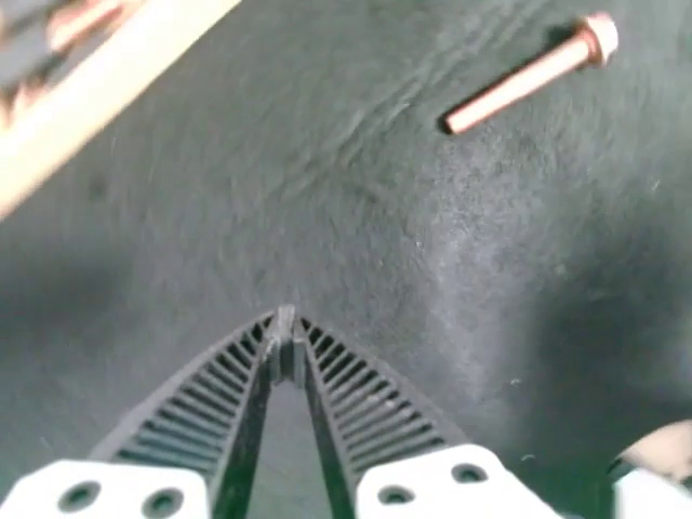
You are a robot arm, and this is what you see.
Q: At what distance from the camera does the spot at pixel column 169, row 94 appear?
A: 20.2 centimeters
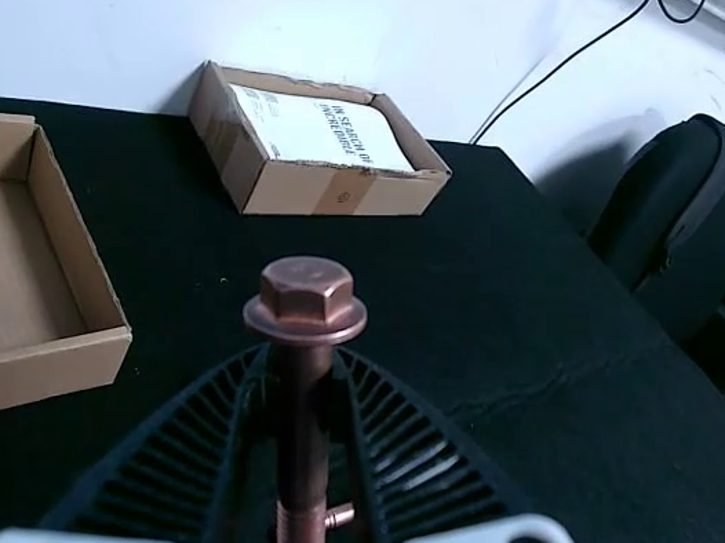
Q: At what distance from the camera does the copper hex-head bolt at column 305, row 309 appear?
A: 11.2 centimeters
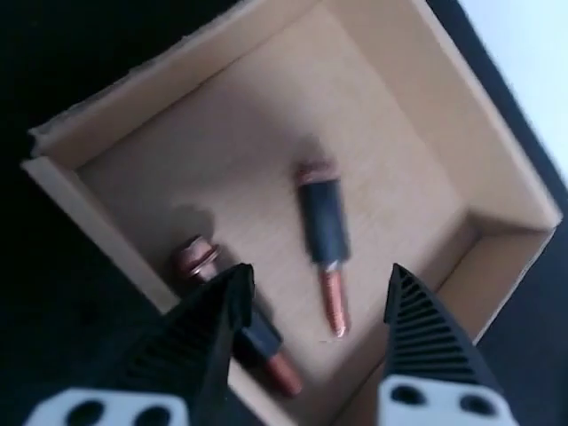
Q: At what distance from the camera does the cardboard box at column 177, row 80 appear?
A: 16.5 centimeters
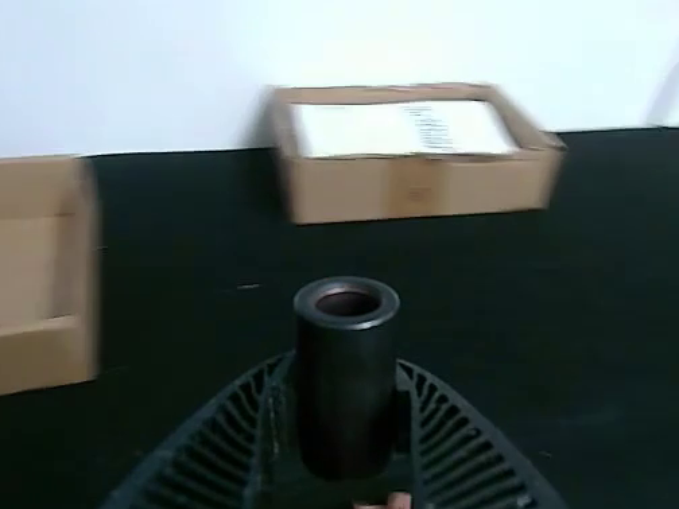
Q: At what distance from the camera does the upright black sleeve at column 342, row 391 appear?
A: 11.3 centimeters
